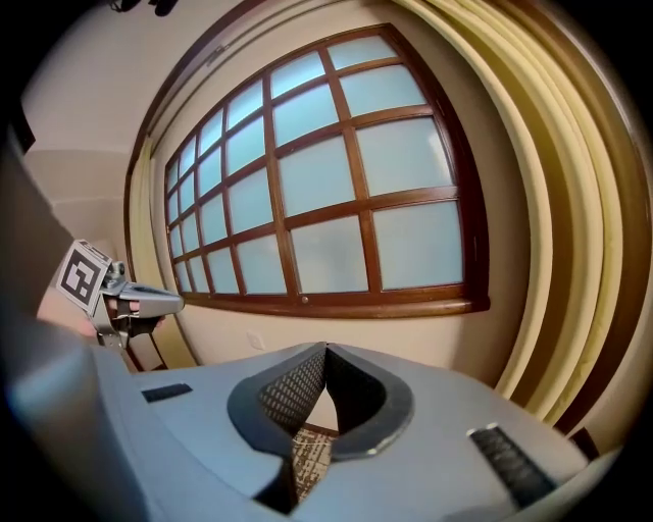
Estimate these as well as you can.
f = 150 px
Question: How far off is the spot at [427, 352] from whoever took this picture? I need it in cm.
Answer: 40.3 centimeters

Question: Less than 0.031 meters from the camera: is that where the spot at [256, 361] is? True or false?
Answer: false

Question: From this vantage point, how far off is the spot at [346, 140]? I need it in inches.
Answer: 15.2 inches

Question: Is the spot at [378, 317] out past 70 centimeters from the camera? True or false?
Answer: false

